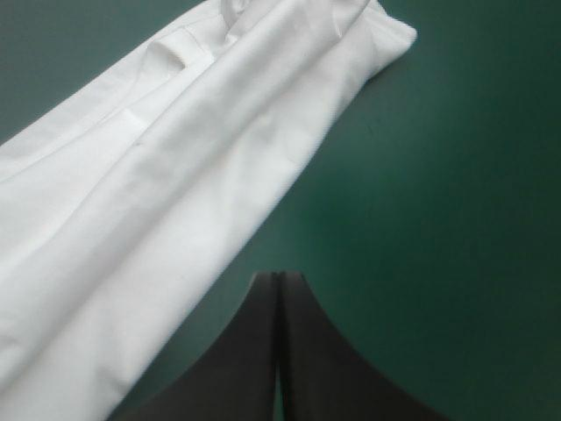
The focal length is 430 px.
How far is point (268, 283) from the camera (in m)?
0.107
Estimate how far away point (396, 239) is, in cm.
32.8
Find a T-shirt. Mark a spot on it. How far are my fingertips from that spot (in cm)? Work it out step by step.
Where the fingertips would meet: at (282, 302), depth ~ 12.0 cm
T-shirt: at (175, 176), depth ~ 27.8 cm
Forward = object depth - fingertip depth = 27.8 - 12.0 = 15.8 cm
Right of the fingertips ~ -6.6 cm
Down from the fingertips ~ -3.9 cm
Total distance = sqrt(forward**2 + right**2 + down**2) = sqrt(15.8**2 + (-6.6)**2 + (-3.9)**2) = 17.6 cm
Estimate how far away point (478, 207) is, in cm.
36.8
